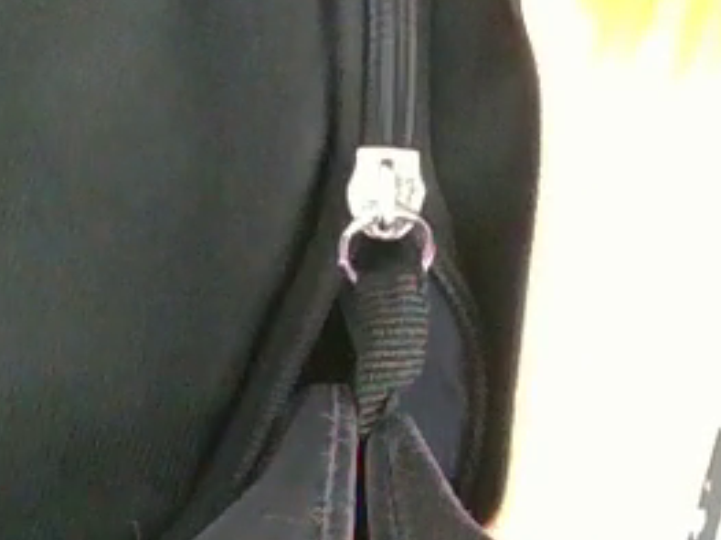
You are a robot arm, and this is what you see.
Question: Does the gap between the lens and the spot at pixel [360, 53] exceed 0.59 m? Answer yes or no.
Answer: No

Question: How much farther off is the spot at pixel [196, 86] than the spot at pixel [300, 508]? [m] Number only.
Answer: 0.128

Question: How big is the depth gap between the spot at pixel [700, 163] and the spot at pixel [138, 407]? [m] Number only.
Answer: 0.076

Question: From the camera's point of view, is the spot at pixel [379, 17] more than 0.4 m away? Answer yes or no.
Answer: No

